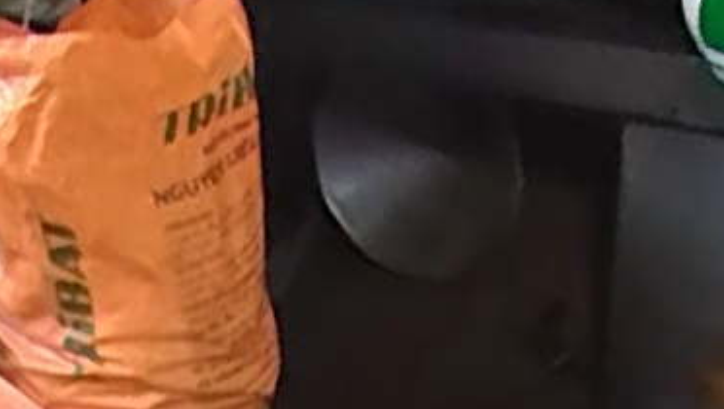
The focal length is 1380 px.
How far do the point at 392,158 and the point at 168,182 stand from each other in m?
0.695

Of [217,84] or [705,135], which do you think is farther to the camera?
[705,135]

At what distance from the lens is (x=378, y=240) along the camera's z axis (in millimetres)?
2223

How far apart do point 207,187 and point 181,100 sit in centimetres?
10.1

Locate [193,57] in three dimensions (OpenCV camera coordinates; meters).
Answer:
(-0.185, -0.162, 1.520)

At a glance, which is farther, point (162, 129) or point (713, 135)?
point (713, 135)

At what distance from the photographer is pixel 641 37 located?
183.1cm

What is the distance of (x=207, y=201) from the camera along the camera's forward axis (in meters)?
1.532

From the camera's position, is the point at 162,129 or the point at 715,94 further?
the point at 715,94

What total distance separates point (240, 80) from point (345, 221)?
30.73 inches

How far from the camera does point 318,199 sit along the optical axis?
2.331 m

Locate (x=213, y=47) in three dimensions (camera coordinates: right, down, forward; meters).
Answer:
(-0.164, -0.173, 1.525)

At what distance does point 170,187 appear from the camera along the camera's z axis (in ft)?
4.997

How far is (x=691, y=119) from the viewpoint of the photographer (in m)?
1.705

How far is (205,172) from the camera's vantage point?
1.535m

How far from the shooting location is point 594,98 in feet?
5.707

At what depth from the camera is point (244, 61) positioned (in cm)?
154.5

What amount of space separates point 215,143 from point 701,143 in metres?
0.612

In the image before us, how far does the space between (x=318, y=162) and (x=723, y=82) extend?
0.853 meters

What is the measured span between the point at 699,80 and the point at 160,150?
0.658 metres

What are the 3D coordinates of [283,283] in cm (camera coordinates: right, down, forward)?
(-13.6, 13.6, 237.5)
